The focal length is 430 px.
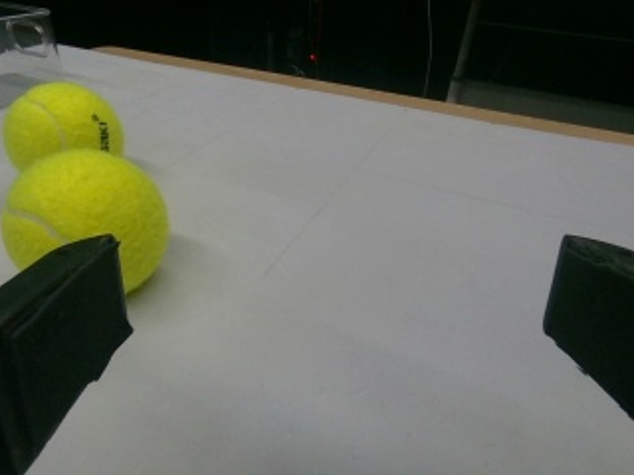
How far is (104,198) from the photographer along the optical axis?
161 millimetres

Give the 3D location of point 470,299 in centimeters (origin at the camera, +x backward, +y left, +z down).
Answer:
(-21.1, -7.4, 3.0)

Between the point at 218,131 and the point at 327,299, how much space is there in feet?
0.69

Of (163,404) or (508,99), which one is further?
(508,99)

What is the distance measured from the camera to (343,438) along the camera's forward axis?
149 mm

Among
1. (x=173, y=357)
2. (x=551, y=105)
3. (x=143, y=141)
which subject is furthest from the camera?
(x=551, y=105)

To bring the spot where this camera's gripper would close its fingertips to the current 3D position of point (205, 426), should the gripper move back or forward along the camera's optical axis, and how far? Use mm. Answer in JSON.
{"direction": "forward", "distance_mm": 36}

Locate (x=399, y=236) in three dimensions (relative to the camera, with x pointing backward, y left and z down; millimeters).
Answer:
(-249, -47, -1)

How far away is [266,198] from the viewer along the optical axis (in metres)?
0.27

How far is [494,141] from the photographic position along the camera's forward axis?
1.203 feet

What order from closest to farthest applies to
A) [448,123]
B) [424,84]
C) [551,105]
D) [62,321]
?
[62,321], [448,123], [551,105], [424,84]

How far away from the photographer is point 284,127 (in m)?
0.37

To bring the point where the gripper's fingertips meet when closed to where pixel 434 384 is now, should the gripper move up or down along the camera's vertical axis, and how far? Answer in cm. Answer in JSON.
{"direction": "down", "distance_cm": 4.9}

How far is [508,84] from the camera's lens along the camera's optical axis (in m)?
1.41

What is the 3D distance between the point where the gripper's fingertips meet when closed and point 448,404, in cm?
8.7

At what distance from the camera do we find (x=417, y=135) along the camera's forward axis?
1.208 ft

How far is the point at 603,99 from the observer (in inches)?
51.36

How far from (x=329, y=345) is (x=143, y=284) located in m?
0.10

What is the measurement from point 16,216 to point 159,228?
0.171ft

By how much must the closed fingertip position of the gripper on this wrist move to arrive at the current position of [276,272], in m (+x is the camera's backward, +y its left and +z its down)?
(-0.105, 0.025, 0.009)

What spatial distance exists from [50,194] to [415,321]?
15.9cm

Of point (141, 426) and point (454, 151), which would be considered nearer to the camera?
point (141, 426)

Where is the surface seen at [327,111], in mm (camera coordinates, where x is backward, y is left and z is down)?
(-404, -10, -118)

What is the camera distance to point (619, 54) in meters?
1.25

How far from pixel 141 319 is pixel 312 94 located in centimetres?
32.1

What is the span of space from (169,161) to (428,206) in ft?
0.61
